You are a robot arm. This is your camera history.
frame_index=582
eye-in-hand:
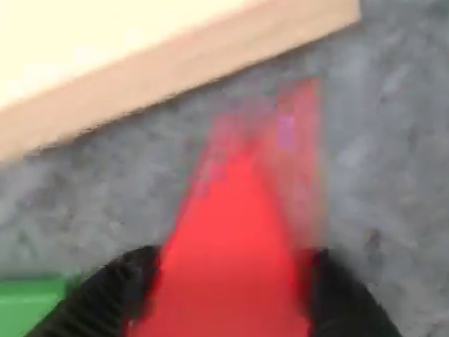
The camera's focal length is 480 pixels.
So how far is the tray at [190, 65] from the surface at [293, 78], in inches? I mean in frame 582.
about 1.0 inches
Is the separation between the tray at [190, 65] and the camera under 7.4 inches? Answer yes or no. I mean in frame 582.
yes
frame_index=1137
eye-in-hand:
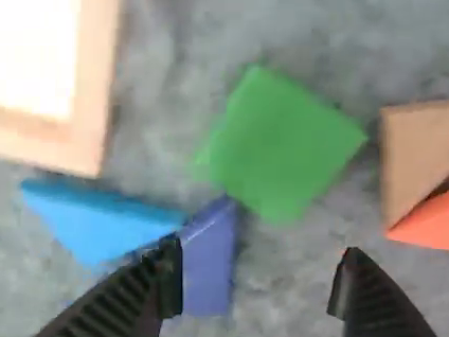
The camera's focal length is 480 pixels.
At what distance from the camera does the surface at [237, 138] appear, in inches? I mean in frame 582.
about 4.3 inches
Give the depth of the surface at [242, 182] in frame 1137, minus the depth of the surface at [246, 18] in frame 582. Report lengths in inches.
1.6 inches
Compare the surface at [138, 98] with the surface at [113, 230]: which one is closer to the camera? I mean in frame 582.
the surface at [138, 98]
